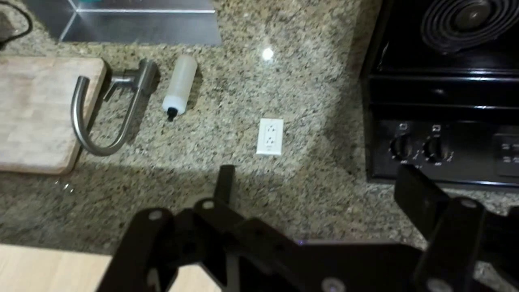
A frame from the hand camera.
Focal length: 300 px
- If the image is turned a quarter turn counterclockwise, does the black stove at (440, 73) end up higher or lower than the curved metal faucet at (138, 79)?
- Higher
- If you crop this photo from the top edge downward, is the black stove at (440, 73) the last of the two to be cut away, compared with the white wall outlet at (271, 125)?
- No
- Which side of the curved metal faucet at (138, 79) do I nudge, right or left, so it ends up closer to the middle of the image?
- Left
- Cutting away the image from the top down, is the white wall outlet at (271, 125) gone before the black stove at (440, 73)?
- No
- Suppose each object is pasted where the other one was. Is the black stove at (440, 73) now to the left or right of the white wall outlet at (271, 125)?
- Left
